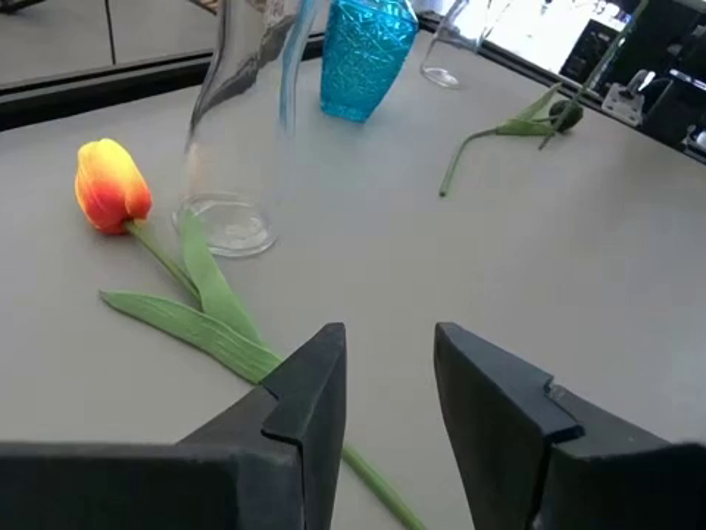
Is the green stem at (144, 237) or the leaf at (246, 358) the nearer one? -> The leaf
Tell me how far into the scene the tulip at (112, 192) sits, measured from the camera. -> Approx. 22.4 centimeters
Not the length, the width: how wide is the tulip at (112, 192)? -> Approx. 3.1 centimeters
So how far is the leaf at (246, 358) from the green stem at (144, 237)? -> Approx. 8.5 centimeters
